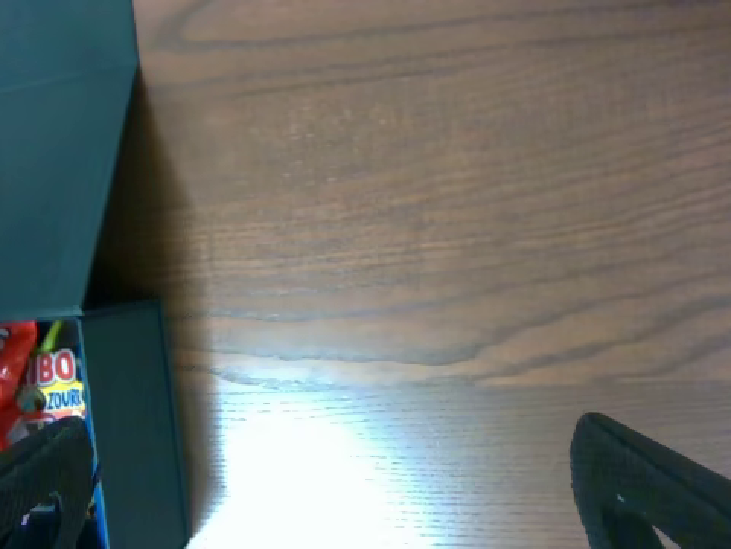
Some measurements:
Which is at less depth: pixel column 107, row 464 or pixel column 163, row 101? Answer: Pixel column 107, row 464.
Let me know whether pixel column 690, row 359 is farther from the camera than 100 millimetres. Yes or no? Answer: Yes.
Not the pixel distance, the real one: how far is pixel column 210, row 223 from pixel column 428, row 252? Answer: Roughly 147 millimetres.
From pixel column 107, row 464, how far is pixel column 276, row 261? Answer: Roughly 155 millimetres.
